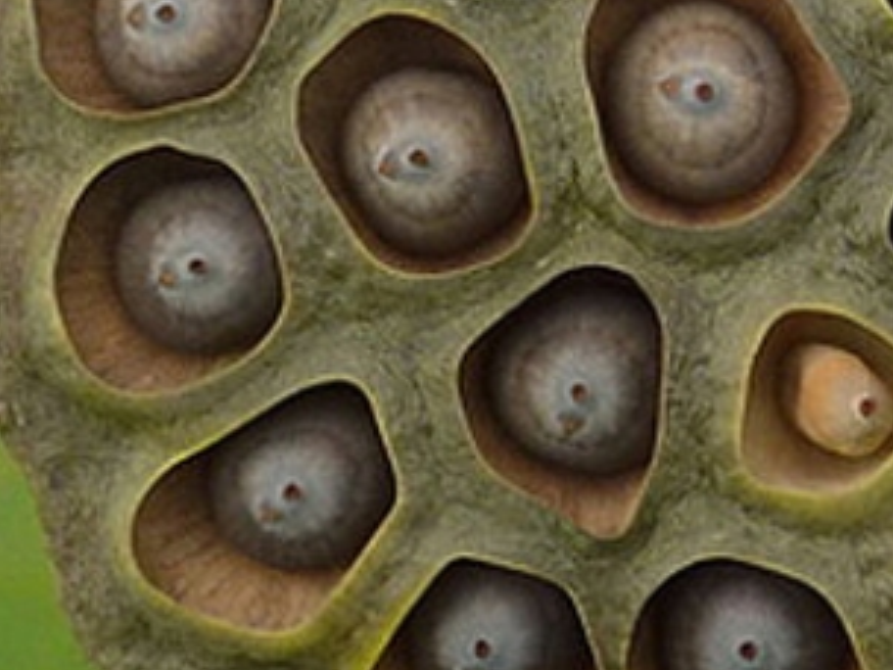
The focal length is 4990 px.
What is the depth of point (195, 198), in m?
0.31
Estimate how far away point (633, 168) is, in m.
0.31
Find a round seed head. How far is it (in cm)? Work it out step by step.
Location: (700, 104)
Edges: (680, 4), (721, 201)
Span in pixels = √((721 - 680)² + (201 - 4)²) = 201 px
Actual span ≈ 1.2 cm
Depth = focal length × actual span / span in pixels = 4990 × 1.2 / 201 = 29.8 cm
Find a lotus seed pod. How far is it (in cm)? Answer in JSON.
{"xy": [727, 121], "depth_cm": 30.7}
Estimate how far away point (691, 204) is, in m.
0.31
